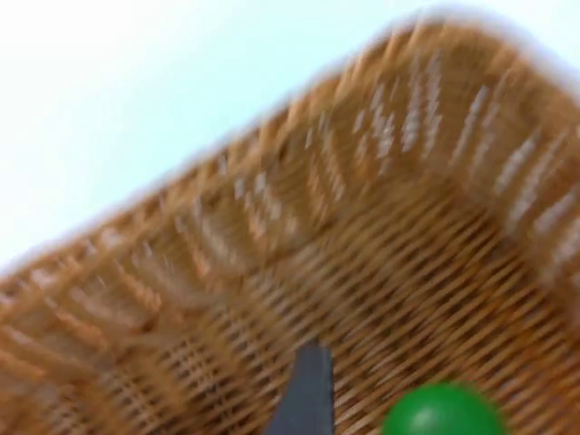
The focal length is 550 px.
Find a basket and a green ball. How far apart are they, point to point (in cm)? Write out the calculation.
Basket: at (391, 222), depth ≈ 23.5 cm
Green ball: at (439, 408), depth ≈ 20.5 cm
Difference in the image plane ≈ 7.0 cm
Depth difference = 23.5 - 20.5 = 3.0 cm
Straight-line distance = √(difference in the image plane² + depth difference²) = √(7.0² + 3.0²) = 7.6 cm
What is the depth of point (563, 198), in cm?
20.4
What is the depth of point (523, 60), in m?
0.197
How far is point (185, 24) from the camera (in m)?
0.275
